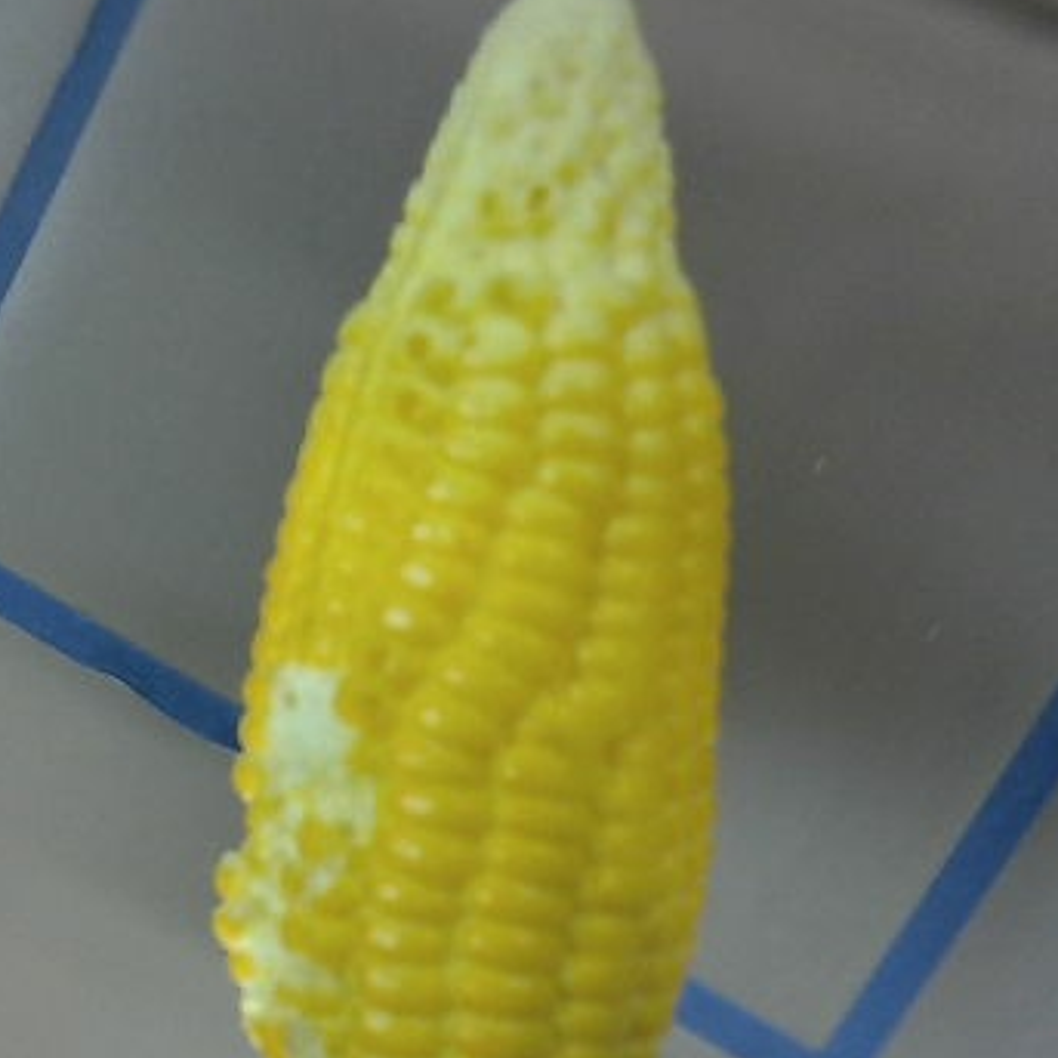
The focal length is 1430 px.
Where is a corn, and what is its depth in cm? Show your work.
Position in the image: (461, 892)
Edge pixels: (262, 616), (717, 681)
Size in the image = √((717 - 262)² + (681 - 616)²) = 460 px
True size ≈ 4.2 cm
Depth = focal length × true size / size in the image = 1430 × 4.2 / 460 = 13.1 cm
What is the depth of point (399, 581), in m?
0.124
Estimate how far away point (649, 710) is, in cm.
12.3
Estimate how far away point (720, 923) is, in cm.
29.7
